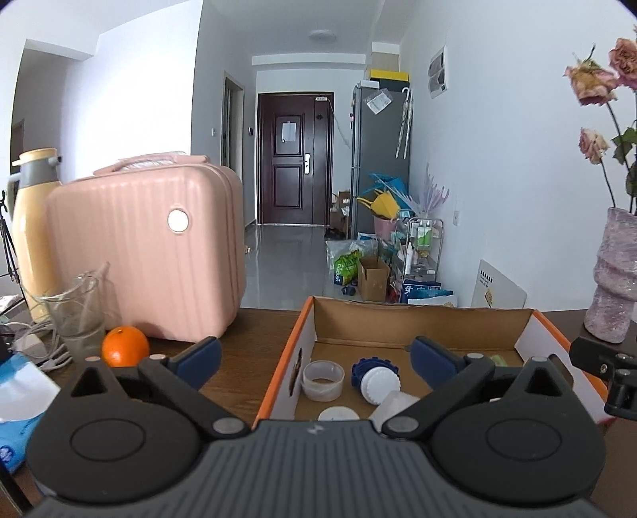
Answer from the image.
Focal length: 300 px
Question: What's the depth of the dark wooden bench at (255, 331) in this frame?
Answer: 0.42 meters

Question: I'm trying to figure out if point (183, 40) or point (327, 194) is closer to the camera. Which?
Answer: Point (183, 40)

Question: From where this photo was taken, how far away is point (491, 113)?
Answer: 1.12 meters

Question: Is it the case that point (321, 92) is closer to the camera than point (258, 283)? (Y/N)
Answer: N

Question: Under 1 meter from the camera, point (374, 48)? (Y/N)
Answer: N

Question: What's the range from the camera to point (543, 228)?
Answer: 0.83 meters

